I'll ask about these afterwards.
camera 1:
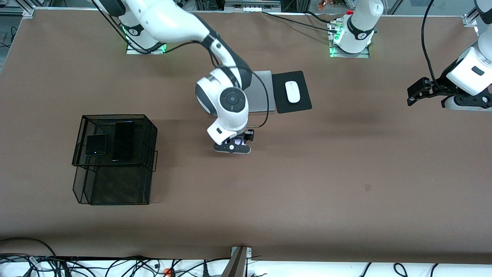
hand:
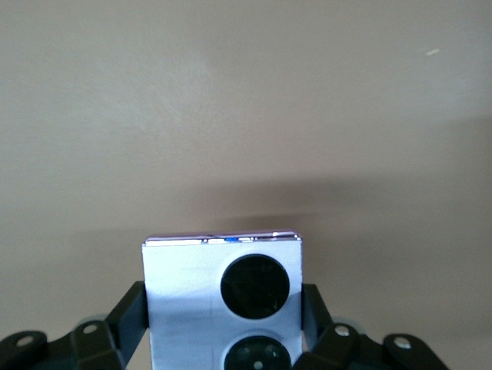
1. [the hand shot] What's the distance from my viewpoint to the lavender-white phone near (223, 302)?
about 137mm
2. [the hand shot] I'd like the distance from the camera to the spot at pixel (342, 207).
about 270mm
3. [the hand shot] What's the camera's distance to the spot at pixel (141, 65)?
about 246mm
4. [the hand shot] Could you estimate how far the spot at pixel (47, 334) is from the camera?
about 275mm
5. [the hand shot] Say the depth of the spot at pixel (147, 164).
about 258mm
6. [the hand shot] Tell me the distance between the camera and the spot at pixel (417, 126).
about 263mm
